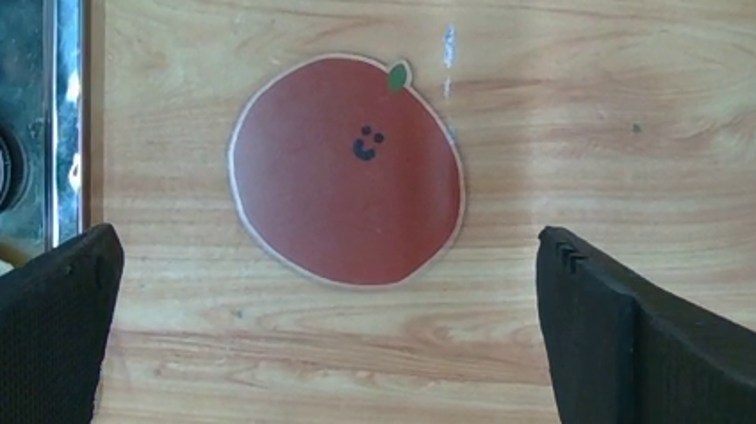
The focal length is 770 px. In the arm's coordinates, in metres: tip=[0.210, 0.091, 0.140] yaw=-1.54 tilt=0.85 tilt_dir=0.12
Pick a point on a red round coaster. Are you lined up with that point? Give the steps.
Red round coaster: at (346, 171)
Going straight down, the gripper lands at: (382, 195)
Gap right in the image ≈ -0.013 m
Gap up in the image ≈ 0.008 m
Image right, in the arm's axes = (cos(yaw), sin(yaw)) = (cos(-1.54), sin(-1.54)) = (0.031, -1.000)
Image up, in the arm's axes = (-sin(yaw), cos(yaw)) = (1.000, 0.031)
Move = gap right × image right + gap up × image up = -0.013 × (0.031, -1.000) + 0.008 × (1.000, 0.031) = (0.008, 0.013) m
New position = tip + move = (0.210, 0.091) + (0.008, 0.013) = (0.218, 0.104) m
Distance to move = √(0.008² + 0.013²) = 0.015 m
Lined up (within 0.02 m)? 0.015 < 0.02, so yes
